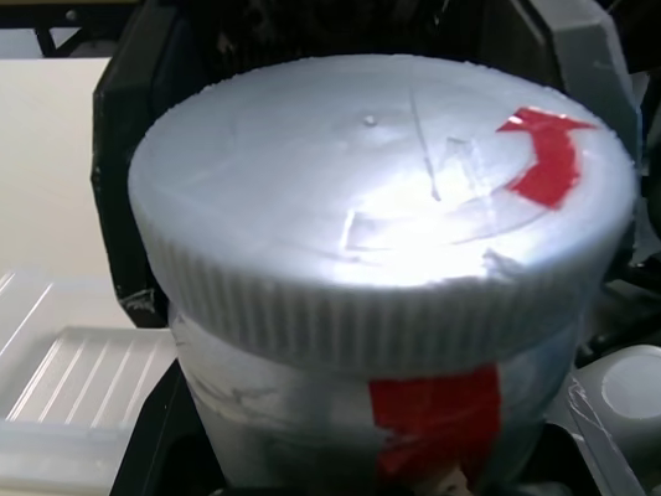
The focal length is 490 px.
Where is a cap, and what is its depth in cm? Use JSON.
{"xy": [371, 215], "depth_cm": 5.2}
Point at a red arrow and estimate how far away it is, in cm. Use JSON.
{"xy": [547, 181], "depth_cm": 5.6}
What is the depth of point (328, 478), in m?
0.064
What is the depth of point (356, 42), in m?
0.134
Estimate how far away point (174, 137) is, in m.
0.066
